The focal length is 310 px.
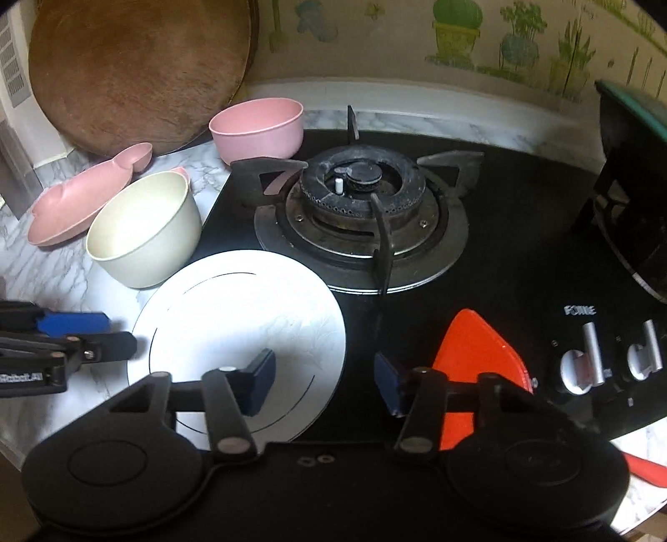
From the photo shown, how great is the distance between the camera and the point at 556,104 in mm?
370

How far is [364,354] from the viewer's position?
0.205 metres

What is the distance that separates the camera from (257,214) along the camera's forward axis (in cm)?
29.0

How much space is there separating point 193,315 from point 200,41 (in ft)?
1.085

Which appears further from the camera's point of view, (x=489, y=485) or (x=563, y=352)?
(x=563, y=352)

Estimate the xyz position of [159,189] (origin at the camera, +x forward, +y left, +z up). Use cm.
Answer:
(27.2, 16.8, 9.5)

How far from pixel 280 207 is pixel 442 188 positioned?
0.163 meters

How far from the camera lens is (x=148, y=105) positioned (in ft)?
1.100

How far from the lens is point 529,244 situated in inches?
10.40

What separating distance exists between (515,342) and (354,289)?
13.3 cm

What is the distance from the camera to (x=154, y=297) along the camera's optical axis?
21.6 centimetres

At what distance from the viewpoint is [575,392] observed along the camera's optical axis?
0.514ft

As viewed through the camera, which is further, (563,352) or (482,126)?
(482,126)

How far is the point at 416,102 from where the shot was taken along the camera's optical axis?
1.407 feet

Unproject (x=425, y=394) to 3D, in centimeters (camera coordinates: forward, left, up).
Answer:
(7.8, -2.7, -3.0)

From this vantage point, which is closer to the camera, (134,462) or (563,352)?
(134,462)

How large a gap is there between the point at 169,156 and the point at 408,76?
396 millimetres
